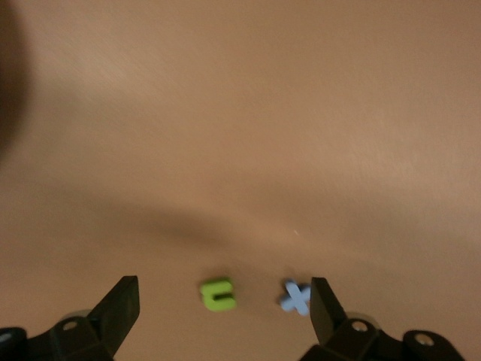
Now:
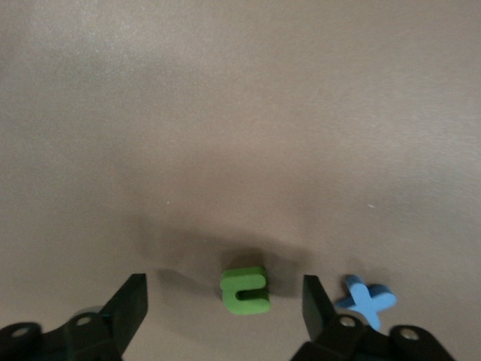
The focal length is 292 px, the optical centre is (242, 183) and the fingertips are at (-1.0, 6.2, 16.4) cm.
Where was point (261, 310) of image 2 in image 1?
[230, 307]
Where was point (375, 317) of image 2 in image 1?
[305, 305]
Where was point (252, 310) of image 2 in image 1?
[224, 308]
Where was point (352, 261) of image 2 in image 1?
[288, 268]
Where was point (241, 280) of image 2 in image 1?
[215, 286]
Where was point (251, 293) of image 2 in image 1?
[223, 295]
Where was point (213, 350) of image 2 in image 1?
[197, 339]
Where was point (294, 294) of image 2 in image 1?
[252, 294]
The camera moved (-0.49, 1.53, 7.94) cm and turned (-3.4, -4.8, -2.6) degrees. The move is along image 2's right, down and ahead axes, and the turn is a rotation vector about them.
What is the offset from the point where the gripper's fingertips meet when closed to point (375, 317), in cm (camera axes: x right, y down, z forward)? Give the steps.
Match in image 1: (305, 305)
Lens distortion: small
With the camera's turn undone = (305, 305) rotated by (3.4, 4.8, 2.6) degrees = (324, 291)
Parallax in x = 324 − 375 = -51 px
Pixels from centre = 324 − 242 = 82 px
Depth = (focal length × move right − pixels from centre × move ahead) / parallax = (292 × (-0.49) − 82 × 7.94) / (-51) = (-143.08 − 651.08) / (-51) = -794.16 / (-51) = 15.6 cm
Right of the camera = (x − centre x) × depth / focal length = (375 − 242) × 15.6 / 292 = 7.1 cm
Down from the camera = (y − centre y) × depth / focal length = (317 − 183) × 15.6 / 292 = 7.2 cm
From the fingertips = (right, down, depth) − fingertips = (7.1, 7.2, 15.6) − (-1.0, 6.2, 16.4) = (8.1, 1.0, -0.8) cm
Would closing now pinch that exact spot? no
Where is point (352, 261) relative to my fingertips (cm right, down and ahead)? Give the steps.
Match in image 1: (288, 268)
Lens distortion: small
With the camera's turn undone = (288, 268) rotated by (3.4, 4.8, 2.6) degrees = (309, 253)
Parallax in x = 309 − 352 = -43 px
Pixels from centre = 309 − 242 = 67 px
Depth = (focal length × move right − pixels from centre × move ahead) / parallax = (292 × (-0.49) − 67 × 7.94) / (-43) = (-143.08 − 531.98) / (-43) = -675.06 / (-43) = 15.7 cm
Right of the camera = (x − centre x) × depth / focal length = (352 − 242) × 15.7 / 292 = 5.9 cm
Down from the camera = (y − centre y) × depth / focal length = (261 − 183) × 15.7 / 292 = 4.2 cm
From the fingertips = (right, down, depth) − fingertips = (5.9, 4.2, 15.7) − (-1.0, 6.2, 16.4) = (6.9, -2.0, -0.7) cm
Would closing now pinch that exact spot? no
